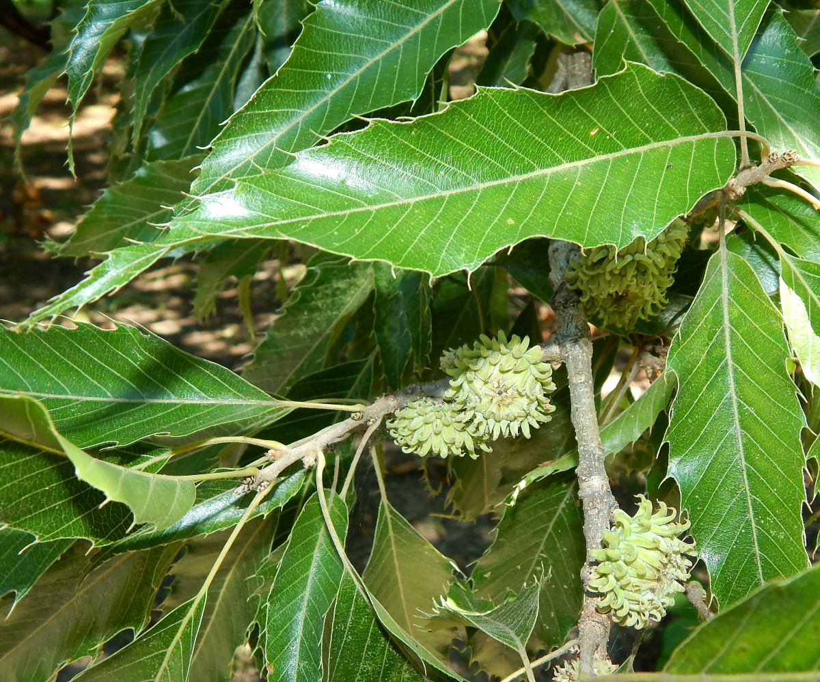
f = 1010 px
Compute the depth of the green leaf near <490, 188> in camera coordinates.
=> 20 centimetres
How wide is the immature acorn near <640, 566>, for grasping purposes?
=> 2 centimetres
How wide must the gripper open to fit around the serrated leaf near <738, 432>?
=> 3 centimetres
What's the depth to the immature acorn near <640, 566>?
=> 21 centimetres
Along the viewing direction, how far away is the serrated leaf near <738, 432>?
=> 22 centimetres
